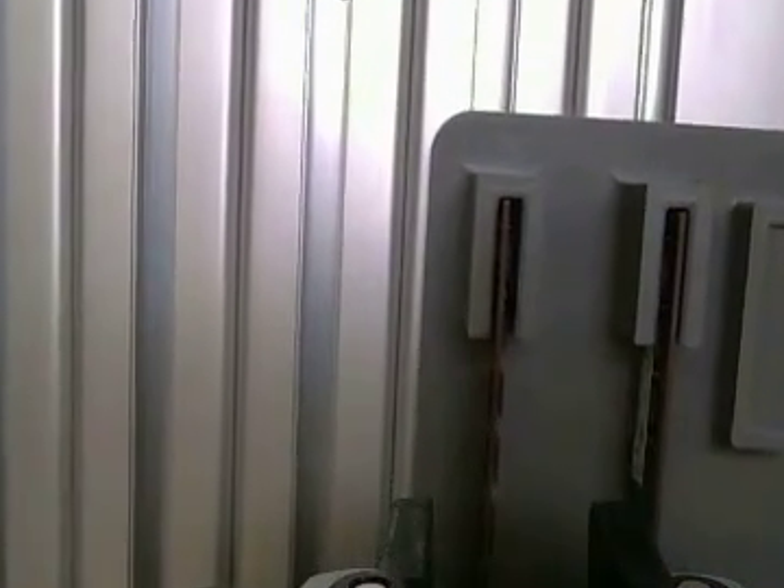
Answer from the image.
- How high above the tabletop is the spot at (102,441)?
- Its height is 0.0 cm.
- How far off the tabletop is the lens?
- The camera is at 21.0 cm.
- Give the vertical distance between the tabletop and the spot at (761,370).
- Its height is 1.7 cm.
